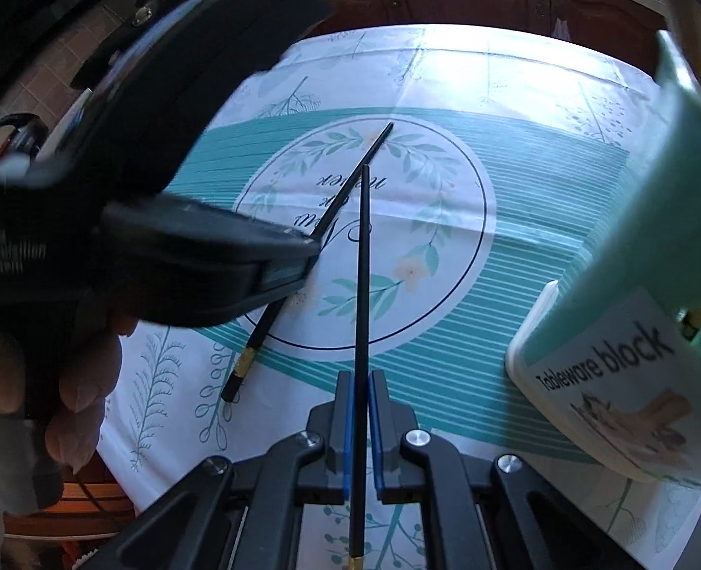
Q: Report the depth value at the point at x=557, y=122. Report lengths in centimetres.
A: approx. 18.0 cm
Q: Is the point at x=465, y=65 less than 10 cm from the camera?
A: no
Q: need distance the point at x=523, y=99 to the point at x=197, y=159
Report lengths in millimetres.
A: approx. 358 mm
